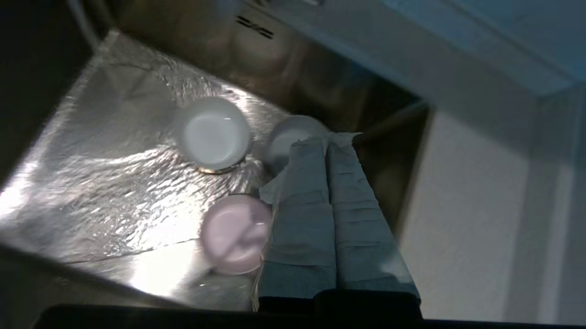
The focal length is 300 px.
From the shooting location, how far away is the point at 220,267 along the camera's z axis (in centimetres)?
46.2

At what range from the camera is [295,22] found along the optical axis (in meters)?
0.380

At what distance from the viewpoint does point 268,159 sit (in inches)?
21.04

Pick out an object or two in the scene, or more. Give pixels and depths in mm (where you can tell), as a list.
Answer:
- white bowl (212, 133)
- grey bowl (285, 136): 524 mm
